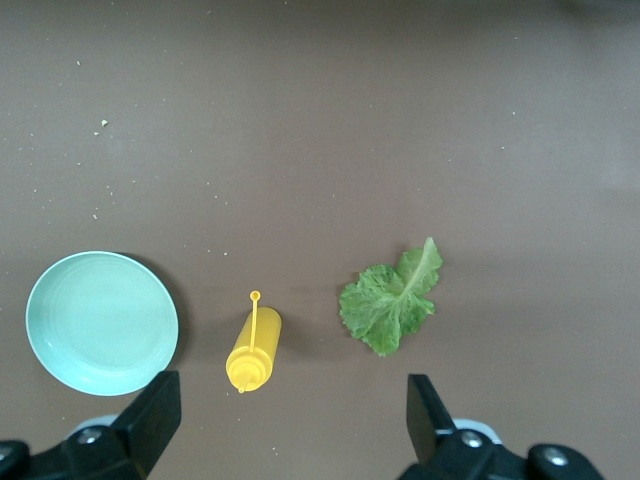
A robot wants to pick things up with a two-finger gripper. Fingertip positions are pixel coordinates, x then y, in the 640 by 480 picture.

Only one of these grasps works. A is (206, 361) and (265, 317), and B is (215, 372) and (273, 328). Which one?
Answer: B

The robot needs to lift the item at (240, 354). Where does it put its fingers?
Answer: [[212, 358], [292, 361]]

